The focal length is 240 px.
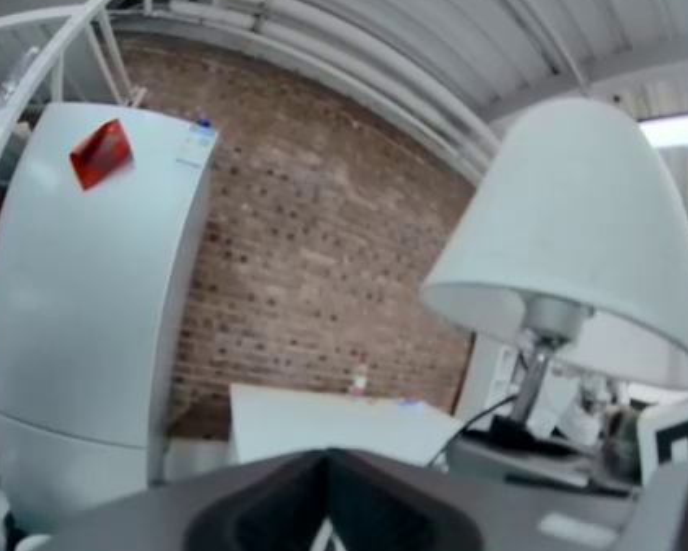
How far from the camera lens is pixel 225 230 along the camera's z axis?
109.5cm

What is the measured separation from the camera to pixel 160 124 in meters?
0.491

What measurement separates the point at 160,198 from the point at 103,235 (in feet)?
0.511

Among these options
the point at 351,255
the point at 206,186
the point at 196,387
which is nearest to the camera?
the point at 206,186

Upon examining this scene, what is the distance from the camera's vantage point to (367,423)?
87.2cm

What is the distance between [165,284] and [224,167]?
0.854m

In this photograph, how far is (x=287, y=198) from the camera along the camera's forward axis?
4.106ft

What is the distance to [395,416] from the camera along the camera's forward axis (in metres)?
1.026

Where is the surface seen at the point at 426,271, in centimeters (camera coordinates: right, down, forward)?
(56.6, -3.8, 168.6)

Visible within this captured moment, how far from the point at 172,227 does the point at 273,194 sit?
778mm

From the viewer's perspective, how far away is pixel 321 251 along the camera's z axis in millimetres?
1323

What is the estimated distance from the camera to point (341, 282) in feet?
4.484

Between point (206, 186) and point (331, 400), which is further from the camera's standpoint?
point (331, 400)

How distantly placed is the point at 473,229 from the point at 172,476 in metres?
1.540

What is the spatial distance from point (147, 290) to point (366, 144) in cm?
146.8

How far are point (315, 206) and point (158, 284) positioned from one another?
96.8cm

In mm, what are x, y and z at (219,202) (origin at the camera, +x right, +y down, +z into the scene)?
(-577, -363, 1089)

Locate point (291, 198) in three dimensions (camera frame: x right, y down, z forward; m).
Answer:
(-0.266, -0.406, 1.261)

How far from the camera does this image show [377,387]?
4.750 feet

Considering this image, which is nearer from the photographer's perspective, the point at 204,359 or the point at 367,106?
the point at 204,359

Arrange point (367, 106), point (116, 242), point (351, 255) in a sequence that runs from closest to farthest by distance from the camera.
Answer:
point (116, 242)
point (351, 255)
point (367, 106)

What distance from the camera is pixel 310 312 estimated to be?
126.9 cm

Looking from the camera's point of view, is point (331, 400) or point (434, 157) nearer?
point (331, 400)
